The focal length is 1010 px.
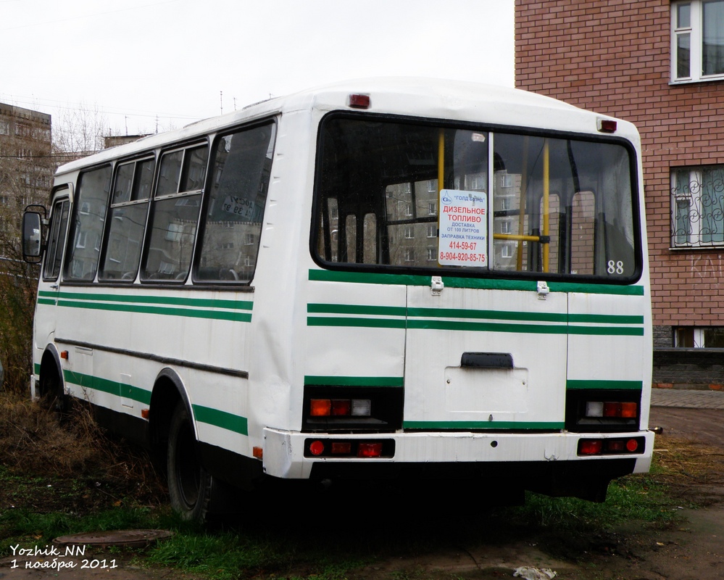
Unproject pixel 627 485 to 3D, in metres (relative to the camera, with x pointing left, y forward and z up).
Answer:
(-2.14, 8.16, -1.58)

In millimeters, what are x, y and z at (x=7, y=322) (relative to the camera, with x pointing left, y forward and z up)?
(4274, 12188, -398)

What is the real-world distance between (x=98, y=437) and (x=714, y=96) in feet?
38.4

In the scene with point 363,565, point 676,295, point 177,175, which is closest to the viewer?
point 363,565

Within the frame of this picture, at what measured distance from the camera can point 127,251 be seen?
7.78 metres

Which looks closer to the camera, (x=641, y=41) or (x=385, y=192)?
(x=385, y=192)

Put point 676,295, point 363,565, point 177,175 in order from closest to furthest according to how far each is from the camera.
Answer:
1. point 363,565
2. point 177,175
3. point 676,295

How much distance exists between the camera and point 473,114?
226 inches

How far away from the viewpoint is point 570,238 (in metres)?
5.96

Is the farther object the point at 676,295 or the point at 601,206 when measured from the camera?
the point at 676,295

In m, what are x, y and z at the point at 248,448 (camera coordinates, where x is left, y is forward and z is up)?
(0.62, 5.51, -0.86)

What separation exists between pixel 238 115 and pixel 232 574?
2.69 meters

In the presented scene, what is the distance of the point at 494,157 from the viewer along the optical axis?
579 centimetres

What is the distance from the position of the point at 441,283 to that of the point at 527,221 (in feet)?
2.29

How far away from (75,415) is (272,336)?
410 cm

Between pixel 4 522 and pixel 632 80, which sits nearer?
pixel 4 522

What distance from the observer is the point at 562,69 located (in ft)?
56.1

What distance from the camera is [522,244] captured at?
581 cm

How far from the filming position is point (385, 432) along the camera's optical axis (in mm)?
5352

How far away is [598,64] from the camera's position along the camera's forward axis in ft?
55.3

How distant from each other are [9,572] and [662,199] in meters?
13.1

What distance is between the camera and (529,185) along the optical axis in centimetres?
589

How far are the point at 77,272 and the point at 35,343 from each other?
145 cm
